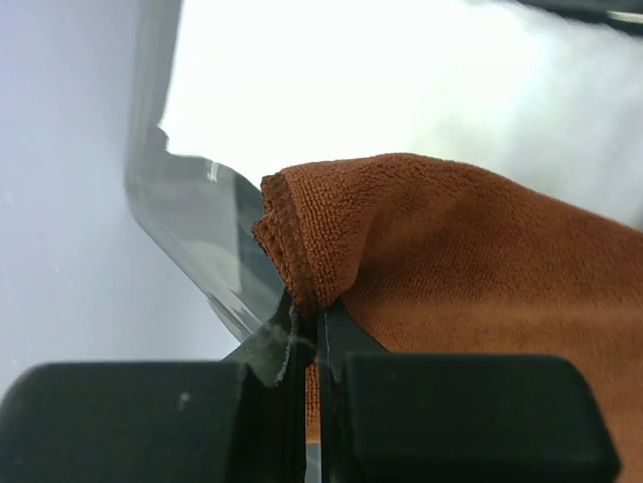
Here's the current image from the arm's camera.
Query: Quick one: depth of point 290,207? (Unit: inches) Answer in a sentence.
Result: Relative to the camera, point 290,207 sits at a depth of 4.7 in.
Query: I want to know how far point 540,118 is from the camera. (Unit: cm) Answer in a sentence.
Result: Point 540,118 lies at roughly 21.8 cm from the camera.
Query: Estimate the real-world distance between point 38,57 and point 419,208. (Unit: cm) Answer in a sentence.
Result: The real-world distance between point 38,57 and point 419,208 is approximately 37.3 cm.
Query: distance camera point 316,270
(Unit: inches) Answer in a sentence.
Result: In this image, the depth of point 316,270 is roughly 4.6 in.
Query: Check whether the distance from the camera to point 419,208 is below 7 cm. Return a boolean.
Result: false
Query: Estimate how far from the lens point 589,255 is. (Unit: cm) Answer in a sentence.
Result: The z-distance from the camera to point 589,255 is 14.6 cm.
